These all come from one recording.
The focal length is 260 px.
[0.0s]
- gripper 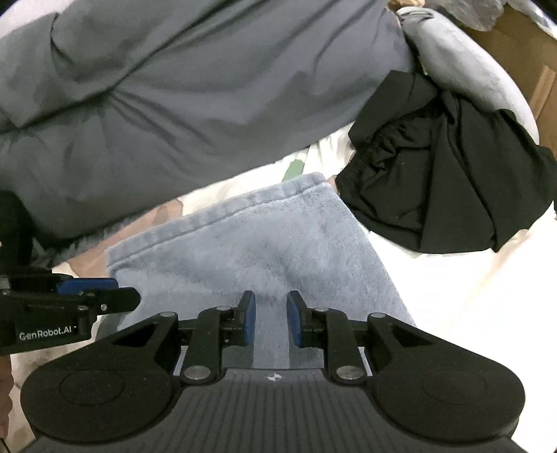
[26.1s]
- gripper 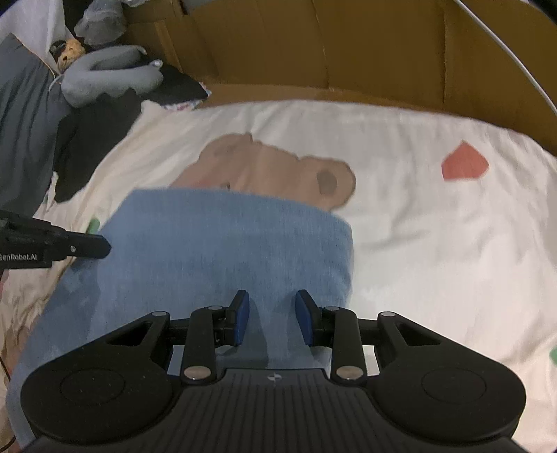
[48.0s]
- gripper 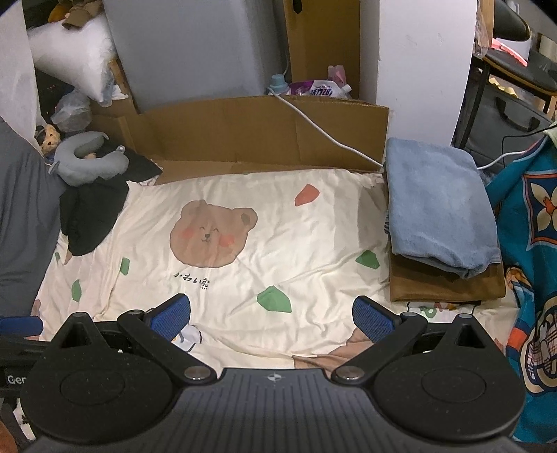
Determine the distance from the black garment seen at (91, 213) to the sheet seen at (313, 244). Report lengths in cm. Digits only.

66.3

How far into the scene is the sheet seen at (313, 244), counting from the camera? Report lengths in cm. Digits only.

59.4

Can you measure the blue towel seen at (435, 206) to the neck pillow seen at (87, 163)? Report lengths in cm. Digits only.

94.7

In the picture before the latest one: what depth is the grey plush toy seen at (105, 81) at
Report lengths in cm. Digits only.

37.9

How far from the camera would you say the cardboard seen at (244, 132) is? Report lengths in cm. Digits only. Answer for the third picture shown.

73.0

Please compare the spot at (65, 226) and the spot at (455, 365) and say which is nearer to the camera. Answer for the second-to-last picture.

spot at (455, 365)

